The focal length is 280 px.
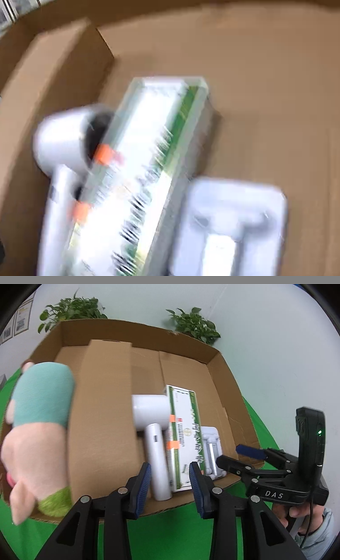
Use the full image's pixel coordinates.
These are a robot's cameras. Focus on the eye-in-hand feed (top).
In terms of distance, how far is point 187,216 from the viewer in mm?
164

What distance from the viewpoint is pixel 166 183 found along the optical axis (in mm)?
163

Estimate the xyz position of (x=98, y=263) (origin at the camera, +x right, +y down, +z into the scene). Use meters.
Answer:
(-0.045, 0.074, 0.151)

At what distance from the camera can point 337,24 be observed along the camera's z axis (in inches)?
9.35

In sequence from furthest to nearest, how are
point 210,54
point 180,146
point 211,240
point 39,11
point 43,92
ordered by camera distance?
point 39,11 → point 210,54 → point 43,92 → point 180,146 → point 211,240

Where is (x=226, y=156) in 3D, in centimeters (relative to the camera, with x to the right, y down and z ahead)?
(4.1, 1.3, 19.8)

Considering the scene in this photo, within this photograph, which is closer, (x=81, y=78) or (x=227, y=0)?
(x=81, y=78)

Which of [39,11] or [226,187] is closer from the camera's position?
[226,187]

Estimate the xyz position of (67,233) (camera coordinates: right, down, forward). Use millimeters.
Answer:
(-74, 63, 176)

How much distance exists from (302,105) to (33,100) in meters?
0.224

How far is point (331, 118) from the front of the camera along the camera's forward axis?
0.612ft

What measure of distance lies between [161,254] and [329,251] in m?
0.106

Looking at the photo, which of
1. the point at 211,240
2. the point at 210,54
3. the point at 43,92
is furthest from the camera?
the point at 210,54

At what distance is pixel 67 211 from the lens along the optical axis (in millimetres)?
182

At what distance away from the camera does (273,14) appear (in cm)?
27.0

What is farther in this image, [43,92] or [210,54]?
[210,54]

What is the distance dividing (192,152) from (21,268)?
0.520 ft

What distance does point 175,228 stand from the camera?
162 mm

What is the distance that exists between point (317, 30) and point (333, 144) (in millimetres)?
140

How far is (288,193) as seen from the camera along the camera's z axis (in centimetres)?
16.8

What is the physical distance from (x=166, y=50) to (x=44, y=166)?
0.565ft

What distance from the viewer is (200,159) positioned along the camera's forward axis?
0.204 m

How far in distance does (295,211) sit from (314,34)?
18.6 centimetres
